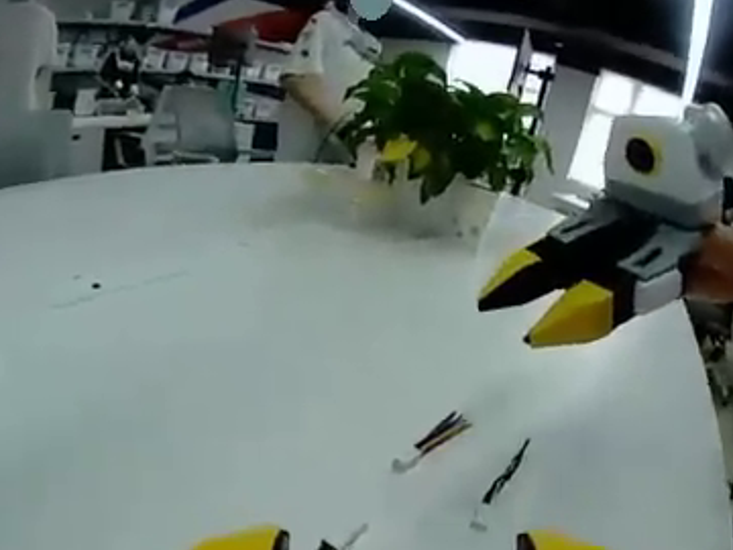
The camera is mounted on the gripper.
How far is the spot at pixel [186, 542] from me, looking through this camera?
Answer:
0.161 m
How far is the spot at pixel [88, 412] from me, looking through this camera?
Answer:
0.220 m
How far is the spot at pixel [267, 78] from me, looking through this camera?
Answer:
5.515 m
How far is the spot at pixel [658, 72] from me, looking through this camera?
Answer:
4.025 m
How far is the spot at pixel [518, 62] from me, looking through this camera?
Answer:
1.880 m
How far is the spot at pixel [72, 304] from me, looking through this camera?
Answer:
0.328 m
